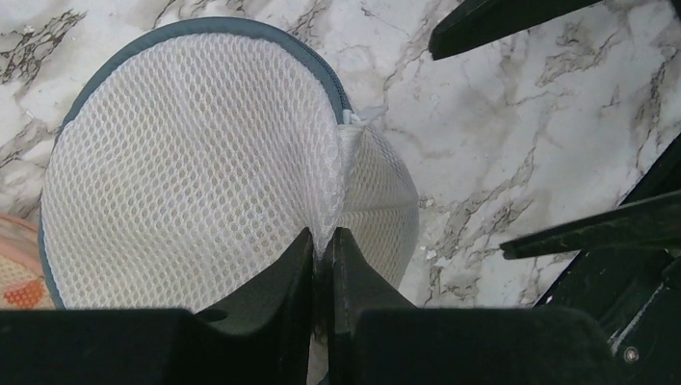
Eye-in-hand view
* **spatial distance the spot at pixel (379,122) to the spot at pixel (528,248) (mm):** 212
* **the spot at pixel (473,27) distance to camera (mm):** 120
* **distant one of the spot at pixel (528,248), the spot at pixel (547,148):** spot at pixel (547,148)
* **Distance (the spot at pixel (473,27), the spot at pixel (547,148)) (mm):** 240
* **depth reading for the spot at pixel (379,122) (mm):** 308
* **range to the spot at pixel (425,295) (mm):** 300
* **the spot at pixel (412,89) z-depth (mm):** 314
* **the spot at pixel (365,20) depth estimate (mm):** 314
